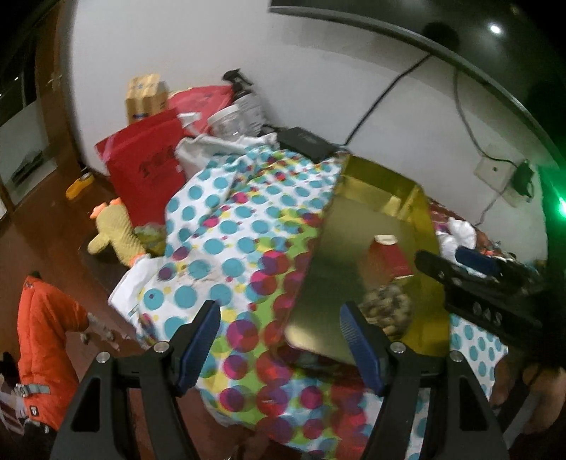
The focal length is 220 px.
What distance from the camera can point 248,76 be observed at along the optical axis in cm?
41.3

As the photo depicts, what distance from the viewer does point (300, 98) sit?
0.414 meters

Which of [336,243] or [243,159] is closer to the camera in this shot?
[336,243]

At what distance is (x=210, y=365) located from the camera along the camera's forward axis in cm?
15.6

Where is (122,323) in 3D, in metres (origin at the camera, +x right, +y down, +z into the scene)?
(-0.640, 0.324, 0.673)

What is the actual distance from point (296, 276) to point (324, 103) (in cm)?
39.4

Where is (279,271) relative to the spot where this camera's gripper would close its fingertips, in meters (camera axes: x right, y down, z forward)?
(0.000, -0.006, 0.100)

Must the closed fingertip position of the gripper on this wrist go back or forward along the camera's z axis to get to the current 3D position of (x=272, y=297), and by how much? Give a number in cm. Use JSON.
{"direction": "forward", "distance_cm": 7.8}

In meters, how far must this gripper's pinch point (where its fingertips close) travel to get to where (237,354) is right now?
0.078

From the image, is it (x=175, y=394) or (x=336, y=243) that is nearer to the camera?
(x=175, y=394)

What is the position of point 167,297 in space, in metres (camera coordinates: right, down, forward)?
(-0.110, 0.052, 0.189)

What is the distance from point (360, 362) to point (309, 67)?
20.15 inches

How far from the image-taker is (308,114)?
17.07 inches

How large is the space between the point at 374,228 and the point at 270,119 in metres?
0.377

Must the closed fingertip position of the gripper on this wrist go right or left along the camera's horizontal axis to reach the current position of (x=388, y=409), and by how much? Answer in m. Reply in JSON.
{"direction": "right", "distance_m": 0.032}

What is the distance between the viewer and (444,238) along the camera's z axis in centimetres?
28.0

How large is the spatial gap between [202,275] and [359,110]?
43.7 cm

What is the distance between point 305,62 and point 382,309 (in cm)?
48.5

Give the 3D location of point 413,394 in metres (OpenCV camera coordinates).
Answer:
(0.042, 0.047, 0.046)

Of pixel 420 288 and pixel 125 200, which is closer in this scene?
pixel 420 288

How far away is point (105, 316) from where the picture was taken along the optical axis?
2.192 ft

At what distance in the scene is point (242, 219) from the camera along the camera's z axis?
27.2cm

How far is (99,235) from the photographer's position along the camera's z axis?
331mm

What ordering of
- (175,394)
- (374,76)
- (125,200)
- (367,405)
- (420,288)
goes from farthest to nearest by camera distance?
(374,76)
(125,200)
(420,288)
(367,405)
(175,394)

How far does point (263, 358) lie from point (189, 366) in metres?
0.115

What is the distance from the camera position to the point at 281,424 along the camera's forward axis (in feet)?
0.427

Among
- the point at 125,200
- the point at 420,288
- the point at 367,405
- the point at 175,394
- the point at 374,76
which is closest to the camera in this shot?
the point at 175,394
